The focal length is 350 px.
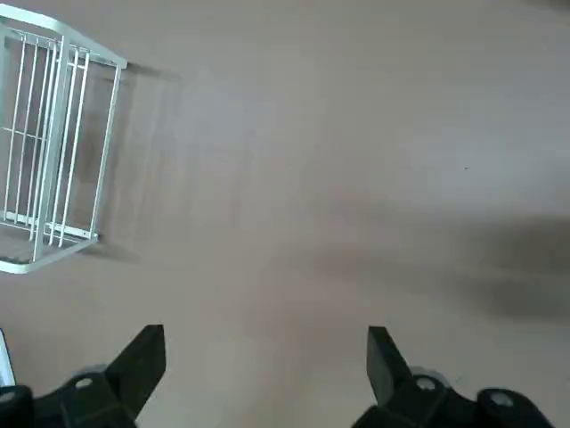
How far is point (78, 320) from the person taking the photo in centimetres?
64.0

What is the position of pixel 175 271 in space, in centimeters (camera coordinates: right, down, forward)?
(-19.9, 9.5, 62.1)

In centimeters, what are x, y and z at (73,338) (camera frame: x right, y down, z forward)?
(-40.2, 22.5, 64.6)

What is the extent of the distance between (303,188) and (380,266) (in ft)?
0.639

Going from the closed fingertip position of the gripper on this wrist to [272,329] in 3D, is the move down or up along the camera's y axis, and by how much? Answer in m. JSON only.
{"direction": "down", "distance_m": 0.153}

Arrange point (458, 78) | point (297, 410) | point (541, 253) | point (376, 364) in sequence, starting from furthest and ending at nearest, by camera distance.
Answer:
point (297, 410)
point (541, 253)
point (458, 78)
point (376, 364)

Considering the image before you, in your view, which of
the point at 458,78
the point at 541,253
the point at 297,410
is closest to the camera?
the point at 458,78

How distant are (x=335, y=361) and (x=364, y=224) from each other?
26.5cm

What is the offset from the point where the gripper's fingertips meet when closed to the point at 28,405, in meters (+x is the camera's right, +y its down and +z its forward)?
(-0.062, 0.000, -0.063)

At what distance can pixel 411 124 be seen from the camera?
1.876 ft

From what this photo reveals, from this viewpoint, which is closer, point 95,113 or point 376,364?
point 376,364

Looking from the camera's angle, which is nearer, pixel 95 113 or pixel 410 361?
pixel 95 113

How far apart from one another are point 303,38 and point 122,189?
0.396 metres

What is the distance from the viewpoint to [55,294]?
0.632m

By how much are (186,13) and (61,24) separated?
21.2 centimetres

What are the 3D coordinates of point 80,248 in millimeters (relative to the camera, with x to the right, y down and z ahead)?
(-340, 48, 566)

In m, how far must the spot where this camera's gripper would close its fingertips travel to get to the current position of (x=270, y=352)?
0.527

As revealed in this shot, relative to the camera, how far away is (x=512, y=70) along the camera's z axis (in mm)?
555

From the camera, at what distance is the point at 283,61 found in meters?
0.559

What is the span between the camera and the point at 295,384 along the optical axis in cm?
65.4

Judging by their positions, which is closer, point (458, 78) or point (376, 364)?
point (376, 364)

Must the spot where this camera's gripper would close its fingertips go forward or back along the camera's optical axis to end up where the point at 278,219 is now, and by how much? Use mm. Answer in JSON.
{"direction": "forward", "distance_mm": 446}

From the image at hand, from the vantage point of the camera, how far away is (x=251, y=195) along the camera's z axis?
59.6cm

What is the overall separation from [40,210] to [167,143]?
215 mm

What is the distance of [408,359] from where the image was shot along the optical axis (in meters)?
0.642

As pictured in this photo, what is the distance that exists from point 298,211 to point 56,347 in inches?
20.72

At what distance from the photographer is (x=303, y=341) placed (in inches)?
25.14
